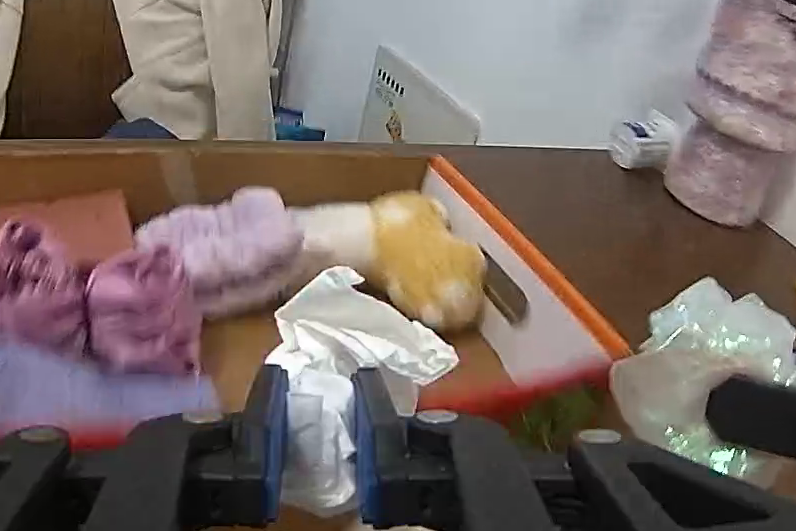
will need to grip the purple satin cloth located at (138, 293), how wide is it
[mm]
55mm
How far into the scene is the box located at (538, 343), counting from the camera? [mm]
400mm
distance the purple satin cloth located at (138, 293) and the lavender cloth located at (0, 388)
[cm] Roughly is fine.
9cm
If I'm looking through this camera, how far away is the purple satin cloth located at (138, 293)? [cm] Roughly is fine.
35cm
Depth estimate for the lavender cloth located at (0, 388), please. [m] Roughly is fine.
0.28m
